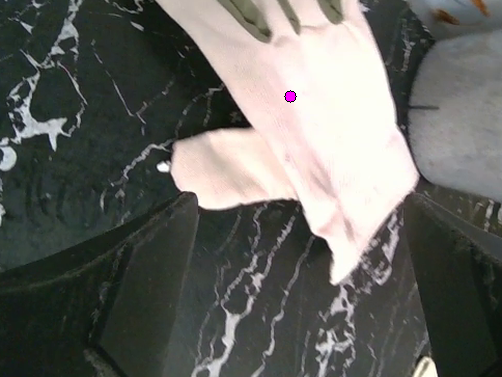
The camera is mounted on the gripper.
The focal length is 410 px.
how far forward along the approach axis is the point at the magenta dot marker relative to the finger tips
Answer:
10.0 cm
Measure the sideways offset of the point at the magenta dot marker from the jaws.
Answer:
0.7 cm left
